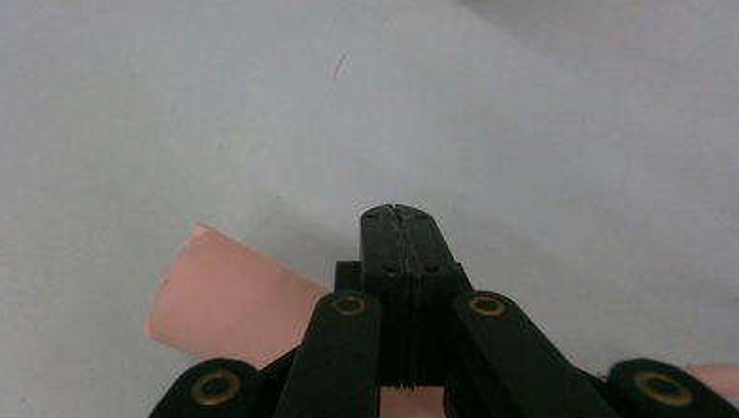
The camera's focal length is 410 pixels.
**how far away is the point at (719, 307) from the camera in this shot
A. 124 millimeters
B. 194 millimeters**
A.

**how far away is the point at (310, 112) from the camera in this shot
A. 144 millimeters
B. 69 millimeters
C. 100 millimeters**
A.

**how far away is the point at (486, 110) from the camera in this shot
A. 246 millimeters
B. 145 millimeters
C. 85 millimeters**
B.

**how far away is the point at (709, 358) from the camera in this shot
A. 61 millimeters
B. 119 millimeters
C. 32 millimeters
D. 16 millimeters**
B.

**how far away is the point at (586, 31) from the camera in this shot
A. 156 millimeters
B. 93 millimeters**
A.

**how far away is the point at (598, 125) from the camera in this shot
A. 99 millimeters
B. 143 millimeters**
B.

